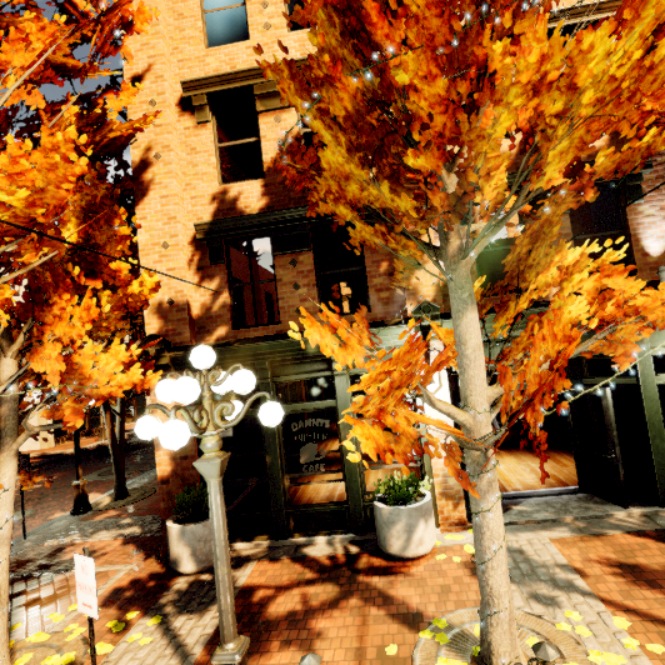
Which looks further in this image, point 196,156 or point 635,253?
point 196,156

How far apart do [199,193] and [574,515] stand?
9.53 metres

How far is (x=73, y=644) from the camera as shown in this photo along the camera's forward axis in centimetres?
565

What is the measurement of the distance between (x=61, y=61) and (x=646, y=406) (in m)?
11.5

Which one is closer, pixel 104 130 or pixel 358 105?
pixel 358 105

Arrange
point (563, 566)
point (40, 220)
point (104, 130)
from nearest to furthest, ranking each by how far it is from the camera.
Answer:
point (40, 220) < point (563, 566) < point (104, 130)

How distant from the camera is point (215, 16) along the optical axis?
8.60m

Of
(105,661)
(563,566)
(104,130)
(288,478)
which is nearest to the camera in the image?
(105,661)

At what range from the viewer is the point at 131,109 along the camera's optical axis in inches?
330

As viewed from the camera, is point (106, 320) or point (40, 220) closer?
point (40, 220)

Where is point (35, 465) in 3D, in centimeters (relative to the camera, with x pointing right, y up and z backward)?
(-1386, -621, -1953)

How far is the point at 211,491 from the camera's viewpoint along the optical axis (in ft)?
12.8

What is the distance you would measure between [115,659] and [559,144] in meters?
7.60

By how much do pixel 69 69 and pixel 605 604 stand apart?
36.7ft

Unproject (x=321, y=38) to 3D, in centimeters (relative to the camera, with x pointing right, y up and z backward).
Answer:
(-8, 226, -303)

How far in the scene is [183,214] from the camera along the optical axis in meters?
8.33

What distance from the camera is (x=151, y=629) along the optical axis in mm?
5734

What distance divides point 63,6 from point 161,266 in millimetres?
4308

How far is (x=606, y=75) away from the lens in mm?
2882

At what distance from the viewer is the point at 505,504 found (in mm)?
7972

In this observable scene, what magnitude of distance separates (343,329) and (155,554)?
24.5 feet

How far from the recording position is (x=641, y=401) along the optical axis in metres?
7.04

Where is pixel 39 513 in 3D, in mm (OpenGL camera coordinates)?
(-8664, -5344, -12395)
